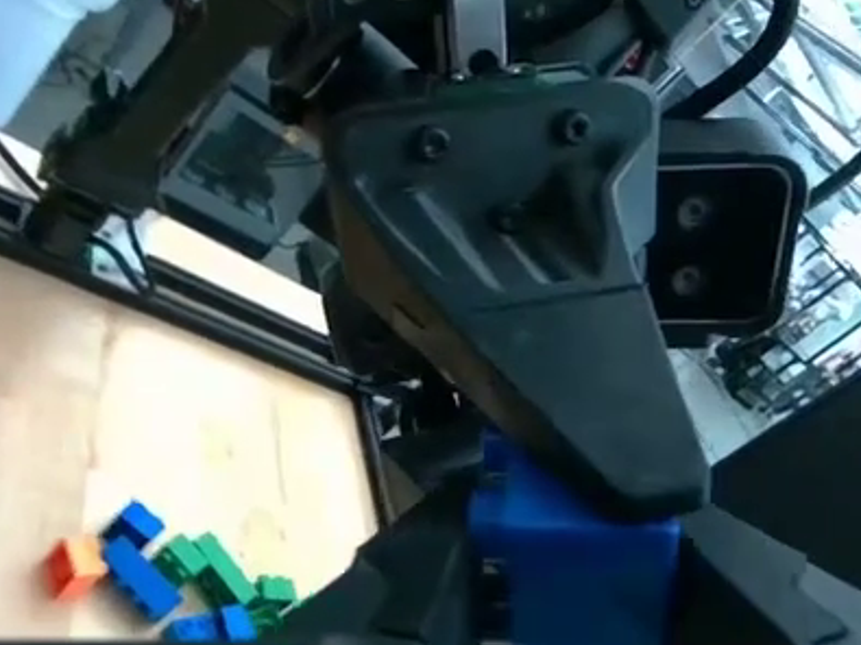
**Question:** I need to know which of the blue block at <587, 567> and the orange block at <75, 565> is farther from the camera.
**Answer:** orange block

